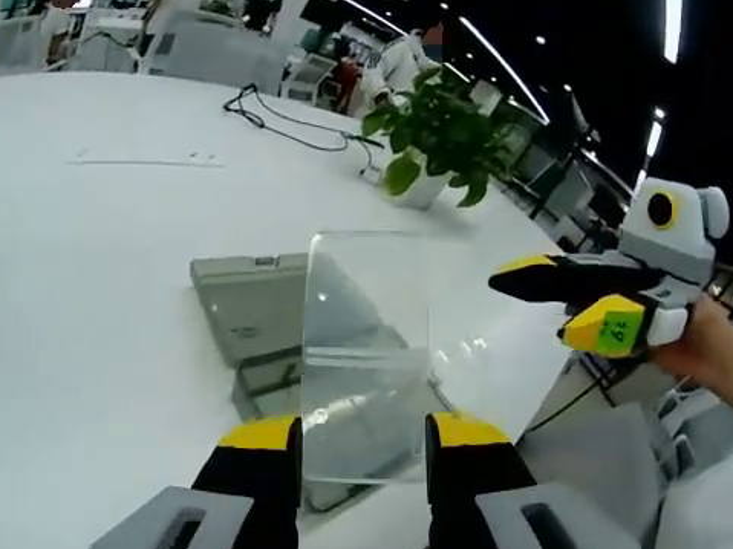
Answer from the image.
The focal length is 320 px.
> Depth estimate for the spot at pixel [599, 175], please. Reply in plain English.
Close to 159.0 in.
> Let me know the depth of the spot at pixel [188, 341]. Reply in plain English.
That's 9.4 in.
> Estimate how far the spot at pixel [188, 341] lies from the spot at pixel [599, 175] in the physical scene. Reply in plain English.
About 224.6 in, straight-line.
